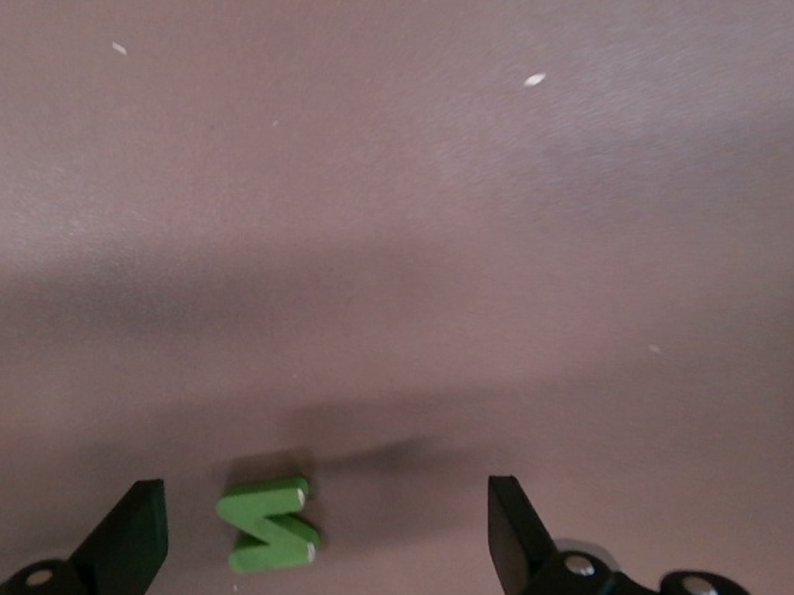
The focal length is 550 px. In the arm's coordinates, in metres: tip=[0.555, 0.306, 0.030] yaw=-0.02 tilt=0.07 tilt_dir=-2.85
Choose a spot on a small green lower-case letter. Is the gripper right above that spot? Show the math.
Small green lower-case letter: at (277, 539)
Where the gripper would land: (337, 444)
Gap right in the picture ≈ -0.021 m
Gap up in the picture ≈ -0.031 m
Picture right, in the arm's axes = (cos(yaw), sin(yaw)) = (cos(-0.02), sin(-0.02)) = (1.000, -0.020)
Picture up, in the arm's axes = (-sin(yaw), cos(yaw)) = (0.020, 1.000)
Move = gap right × picture right + gap up × picture up = -0.021 × (1.000, -0.020) + (-0.031) × (0.020, 1.000) = (-0.022, -0.031) m
New position = tip + move = (0.555, 0.306) + (-0.022, -0.031) = (0.533, 0.275) m
Length of the move = √((-0.022)² + (-0.031)²) = 0.038 m
Lined up (within 0.02 m)? 0.038 ≥ 0.02, so no
